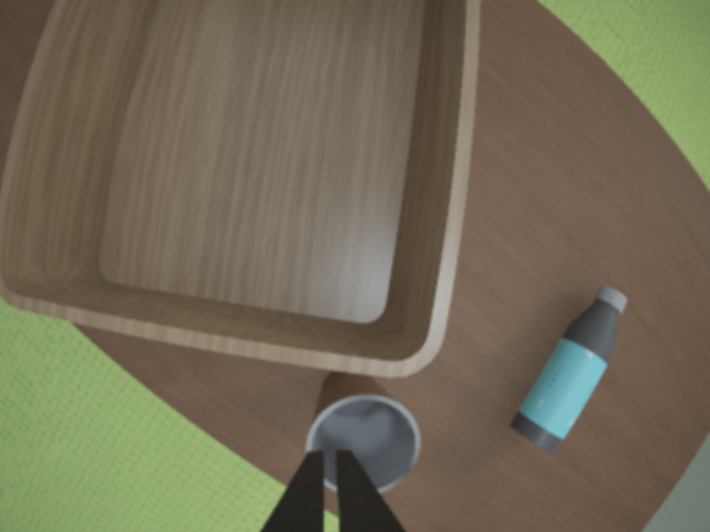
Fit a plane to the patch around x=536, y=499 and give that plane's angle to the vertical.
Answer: 90°
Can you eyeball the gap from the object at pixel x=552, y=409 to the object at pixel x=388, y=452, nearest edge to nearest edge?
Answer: 4.6 in
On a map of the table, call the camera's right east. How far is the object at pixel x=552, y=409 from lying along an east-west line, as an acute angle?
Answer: 59°
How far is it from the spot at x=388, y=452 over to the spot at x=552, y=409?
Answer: 5.8 in
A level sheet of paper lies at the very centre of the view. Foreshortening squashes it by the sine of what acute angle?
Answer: 84°
